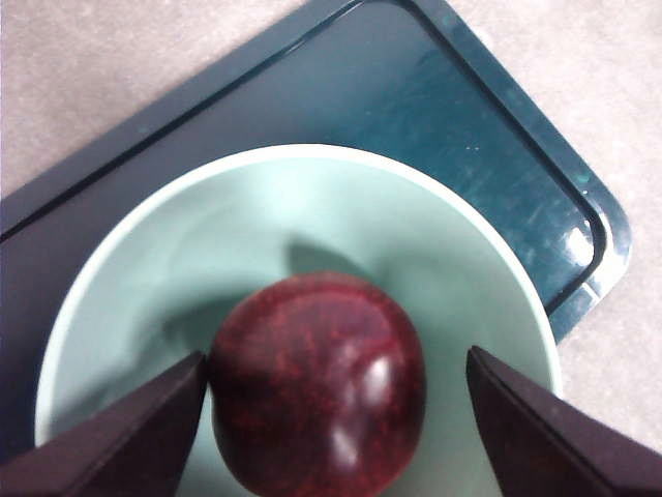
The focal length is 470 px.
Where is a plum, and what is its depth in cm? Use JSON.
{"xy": [317, 383], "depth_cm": 10.2}
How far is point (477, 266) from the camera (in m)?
0.130
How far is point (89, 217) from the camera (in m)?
0.164
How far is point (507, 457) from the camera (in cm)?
9.9
